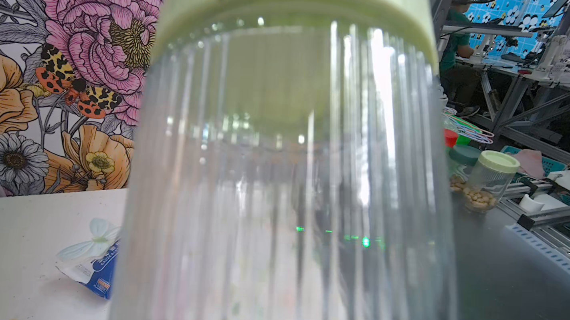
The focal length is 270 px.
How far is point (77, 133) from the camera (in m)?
0.63
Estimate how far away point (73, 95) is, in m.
0.59
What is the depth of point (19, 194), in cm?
65.6
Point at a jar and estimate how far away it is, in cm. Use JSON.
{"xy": [496, 168], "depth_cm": 59.4}
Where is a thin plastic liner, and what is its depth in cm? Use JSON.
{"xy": [284, 312], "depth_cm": 5.3}
